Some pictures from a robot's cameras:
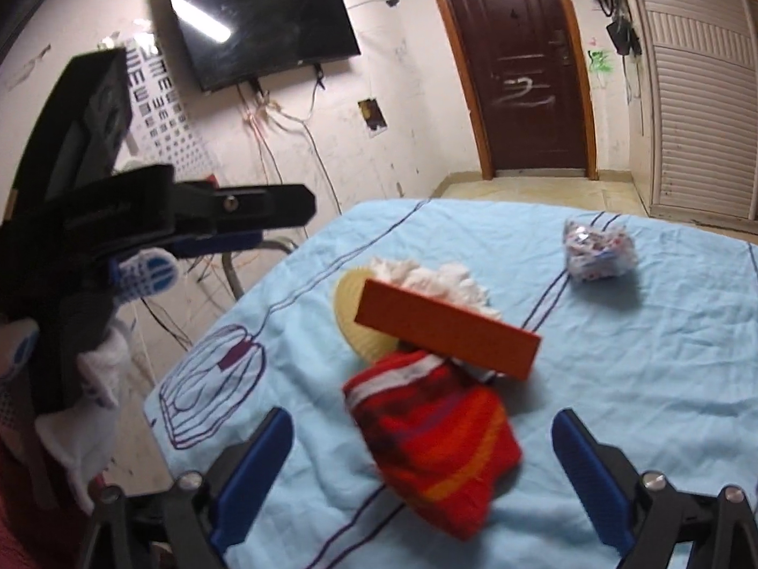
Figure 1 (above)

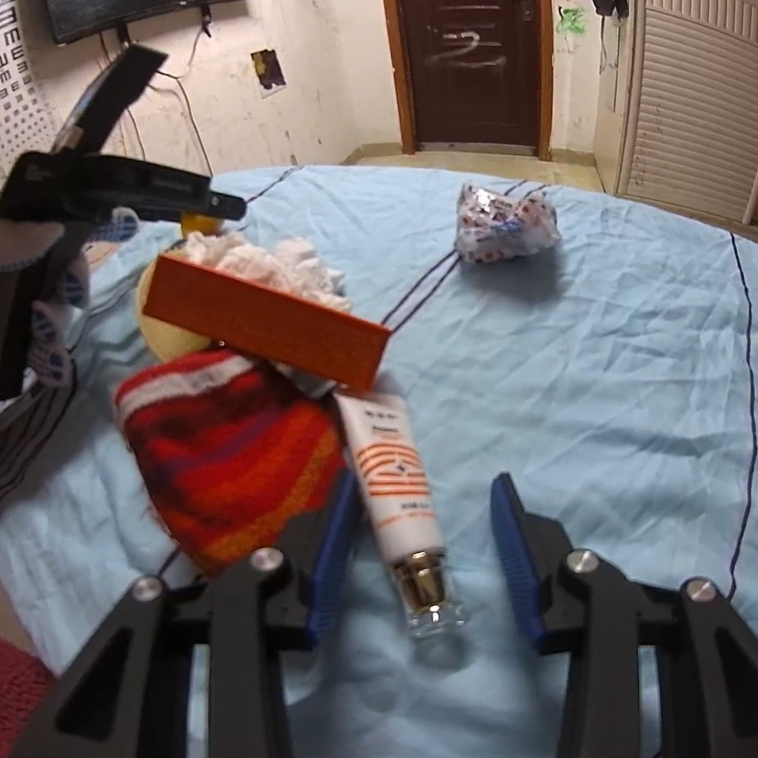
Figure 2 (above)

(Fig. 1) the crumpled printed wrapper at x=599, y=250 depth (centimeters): 20
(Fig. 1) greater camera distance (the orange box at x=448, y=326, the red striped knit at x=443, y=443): orange box
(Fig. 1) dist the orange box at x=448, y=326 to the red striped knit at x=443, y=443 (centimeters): 6
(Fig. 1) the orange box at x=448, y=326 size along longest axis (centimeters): 9
